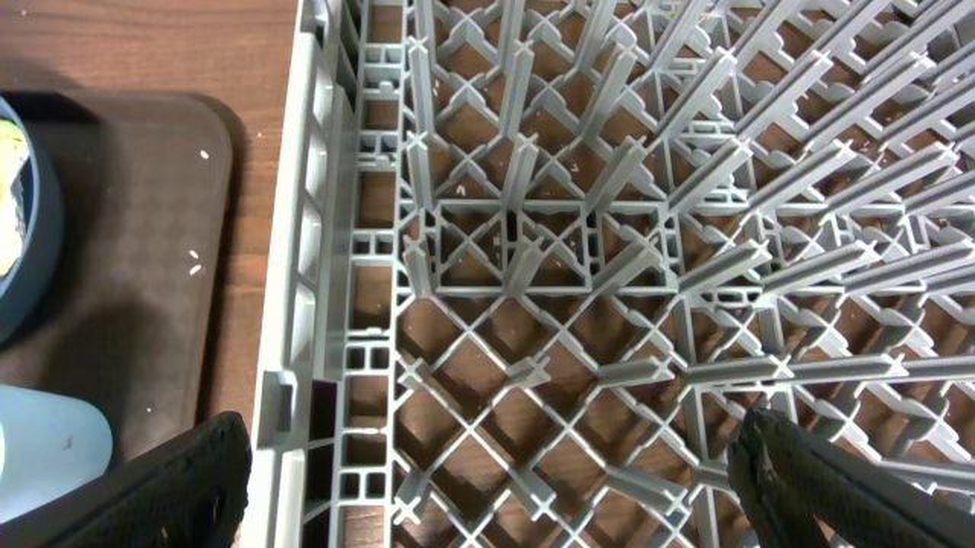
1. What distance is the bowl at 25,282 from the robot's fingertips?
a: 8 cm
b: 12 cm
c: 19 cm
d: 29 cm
d
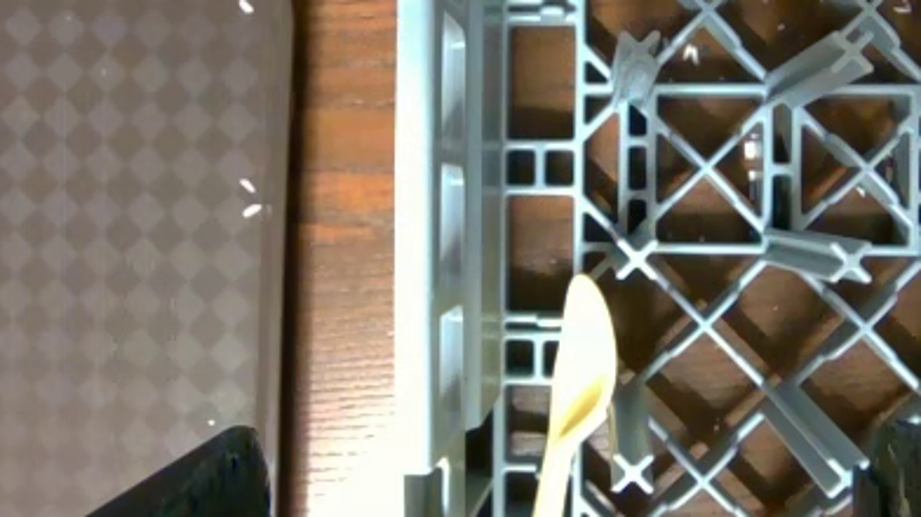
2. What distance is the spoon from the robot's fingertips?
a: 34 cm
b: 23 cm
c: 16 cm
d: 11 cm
c
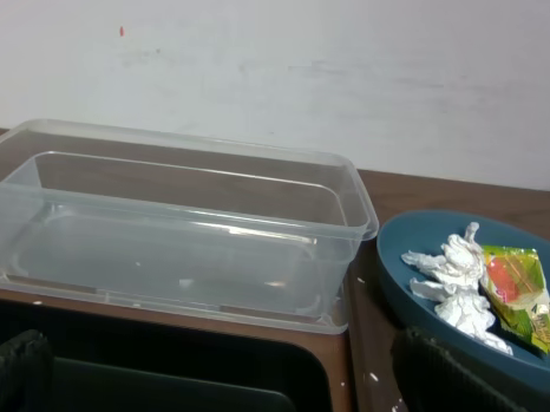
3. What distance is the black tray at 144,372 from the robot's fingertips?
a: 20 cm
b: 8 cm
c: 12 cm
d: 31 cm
a
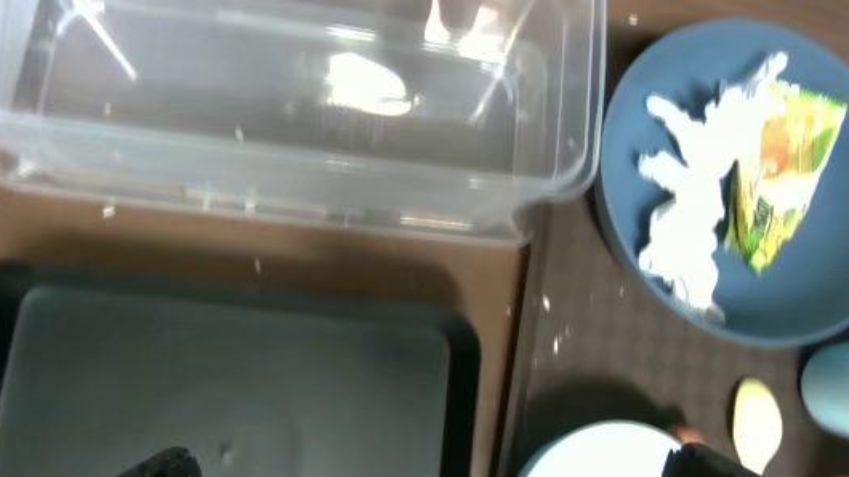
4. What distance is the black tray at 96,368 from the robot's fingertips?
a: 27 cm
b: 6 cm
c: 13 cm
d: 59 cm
a
